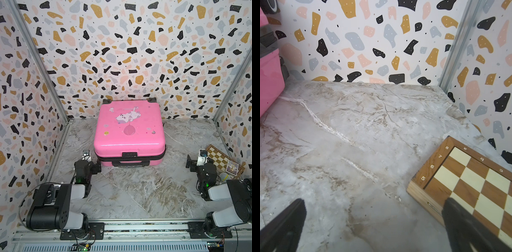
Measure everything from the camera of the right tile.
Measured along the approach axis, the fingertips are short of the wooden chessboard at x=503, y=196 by 6 cm.
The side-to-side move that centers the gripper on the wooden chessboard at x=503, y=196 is 16 cm to the right.
